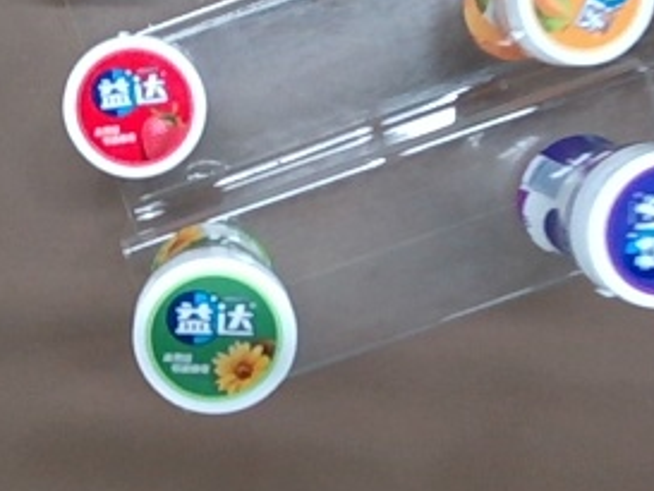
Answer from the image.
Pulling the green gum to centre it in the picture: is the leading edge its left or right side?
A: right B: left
A: right
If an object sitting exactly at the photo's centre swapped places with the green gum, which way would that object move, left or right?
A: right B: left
B: left
